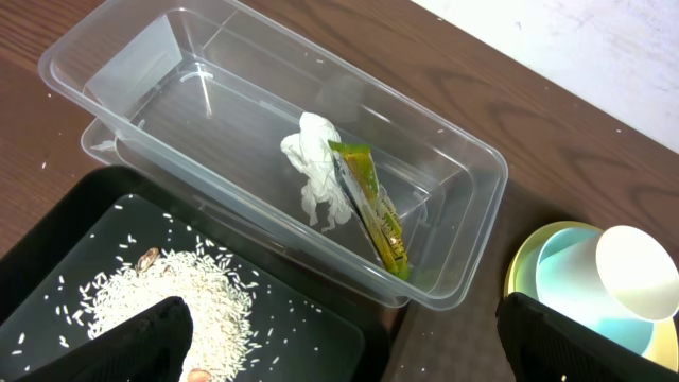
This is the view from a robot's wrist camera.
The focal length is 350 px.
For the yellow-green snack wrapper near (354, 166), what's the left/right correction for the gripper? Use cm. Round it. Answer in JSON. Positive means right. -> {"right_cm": 1}
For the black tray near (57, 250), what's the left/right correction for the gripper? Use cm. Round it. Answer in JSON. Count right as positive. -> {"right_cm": -23}
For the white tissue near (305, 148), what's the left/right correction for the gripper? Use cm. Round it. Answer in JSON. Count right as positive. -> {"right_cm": -3}
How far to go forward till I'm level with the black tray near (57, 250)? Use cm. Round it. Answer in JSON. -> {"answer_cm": 15}
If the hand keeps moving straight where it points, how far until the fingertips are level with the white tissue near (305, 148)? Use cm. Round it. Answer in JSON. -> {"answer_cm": 23}
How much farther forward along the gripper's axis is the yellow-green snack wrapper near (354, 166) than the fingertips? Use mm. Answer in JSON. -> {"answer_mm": 215}
